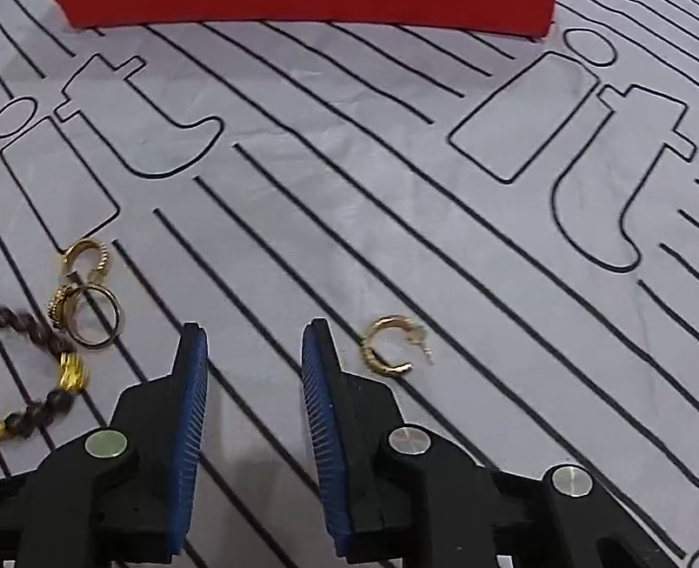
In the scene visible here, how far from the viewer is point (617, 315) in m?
0.152

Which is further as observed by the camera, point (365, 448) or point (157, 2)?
point (157, 2)

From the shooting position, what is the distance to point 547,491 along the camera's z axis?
0.075 meters

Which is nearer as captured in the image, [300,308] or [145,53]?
[300,308]

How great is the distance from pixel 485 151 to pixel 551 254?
44 millimetres

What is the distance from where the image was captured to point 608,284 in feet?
0.513

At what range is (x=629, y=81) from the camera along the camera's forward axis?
194 millimetres

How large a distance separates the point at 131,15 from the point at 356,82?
12.1 centimetres

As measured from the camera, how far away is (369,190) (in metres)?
0.176

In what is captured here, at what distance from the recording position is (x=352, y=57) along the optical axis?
0.205 m

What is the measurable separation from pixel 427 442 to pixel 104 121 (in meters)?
0.185

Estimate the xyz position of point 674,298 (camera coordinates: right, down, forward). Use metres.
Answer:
(0.106, 0.008, 0.152)

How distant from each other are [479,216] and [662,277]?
0.067 meters

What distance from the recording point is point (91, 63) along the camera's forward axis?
217 millimetres

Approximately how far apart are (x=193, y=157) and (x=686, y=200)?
0.600 ft

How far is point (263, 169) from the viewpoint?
182 mm

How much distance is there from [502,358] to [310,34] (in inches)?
6.09

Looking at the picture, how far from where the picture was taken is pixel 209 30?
220 mm

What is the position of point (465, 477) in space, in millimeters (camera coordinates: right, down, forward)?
(18, 29, 76)

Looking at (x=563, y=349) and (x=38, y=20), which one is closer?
(x=563, y=349)

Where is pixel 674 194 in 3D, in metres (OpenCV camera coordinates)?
(0.120, -0.027, 0.169)

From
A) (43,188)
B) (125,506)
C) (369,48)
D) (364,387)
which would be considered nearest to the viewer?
(125,506)

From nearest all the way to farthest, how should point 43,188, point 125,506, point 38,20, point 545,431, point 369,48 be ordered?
point 125,506, point 545,431, point 43,188, point 369,48, point 38,20
